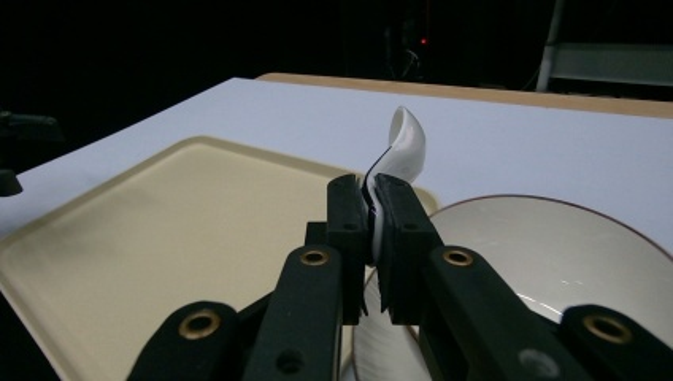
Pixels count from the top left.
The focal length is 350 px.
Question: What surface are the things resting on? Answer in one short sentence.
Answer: They are resting on a pale, whitish tabletop.

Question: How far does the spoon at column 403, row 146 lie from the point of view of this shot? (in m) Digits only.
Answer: 0.146

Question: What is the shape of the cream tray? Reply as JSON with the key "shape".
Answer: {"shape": "rectangle with rounded corners"}

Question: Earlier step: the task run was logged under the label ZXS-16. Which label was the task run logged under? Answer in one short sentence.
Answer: The task run was logged under the label ZXS-16.

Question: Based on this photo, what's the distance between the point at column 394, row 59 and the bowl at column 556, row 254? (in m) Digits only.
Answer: 1.784

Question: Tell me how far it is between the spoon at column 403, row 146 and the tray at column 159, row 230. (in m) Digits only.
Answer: 0.287

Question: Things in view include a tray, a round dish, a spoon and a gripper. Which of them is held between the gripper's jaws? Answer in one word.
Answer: Spoon

